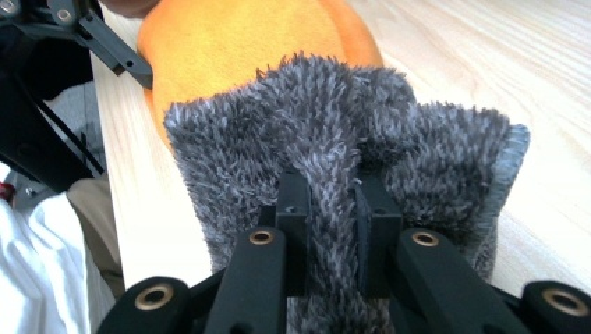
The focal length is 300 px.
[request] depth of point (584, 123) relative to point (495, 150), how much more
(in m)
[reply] 0.088
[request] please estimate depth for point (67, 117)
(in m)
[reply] 1.463
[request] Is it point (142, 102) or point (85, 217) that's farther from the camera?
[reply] point (85, 217)
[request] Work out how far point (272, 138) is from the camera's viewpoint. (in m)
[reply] 0.091
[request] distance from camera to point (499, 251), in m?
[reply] 0.141
